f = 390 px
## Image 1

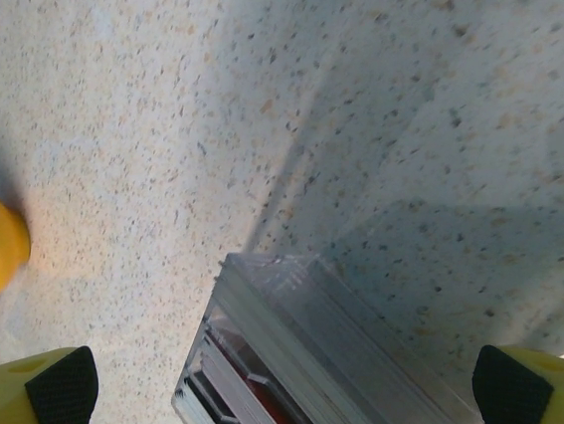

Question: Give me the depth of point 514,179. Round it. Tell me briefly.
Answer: Close to 12 cm.

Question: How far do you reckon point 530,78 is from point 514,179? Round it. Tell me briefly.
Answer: Roughly 3 cm.

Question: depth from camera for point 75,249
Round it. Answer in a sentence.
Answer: It's 30 cm away.

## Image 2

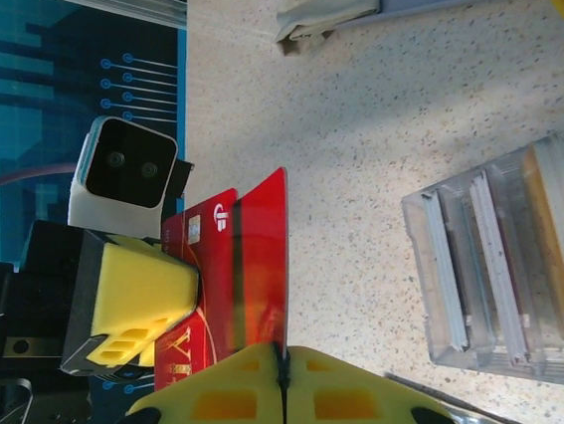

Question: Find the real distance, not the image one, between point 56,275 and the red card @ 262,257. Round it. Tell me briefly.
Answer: 13 cm or so.

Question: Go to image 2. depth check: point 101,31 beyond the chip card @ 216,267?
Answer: Yes

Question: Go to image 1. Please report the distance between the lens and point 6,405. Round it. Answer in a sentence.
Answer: That's 6 cm.

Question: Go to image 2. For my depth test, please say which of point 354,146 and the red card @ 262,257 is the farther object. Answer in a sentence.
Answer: The farther one is point 354,146.

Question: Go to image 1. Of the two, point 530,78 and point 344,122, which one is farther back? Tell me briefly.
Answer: point 344,122

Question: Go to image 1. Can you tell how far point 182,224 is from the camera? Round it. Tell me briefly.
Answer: Close to 21 cm.

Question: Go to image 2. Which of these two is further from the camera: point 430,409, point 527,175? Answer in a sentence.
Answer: Point 527,175 is the farther one.

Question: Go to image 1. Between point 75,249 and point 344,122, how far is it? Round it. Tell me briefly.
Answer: 24 cm

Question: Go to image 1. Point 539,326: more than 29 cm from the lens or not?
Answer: No

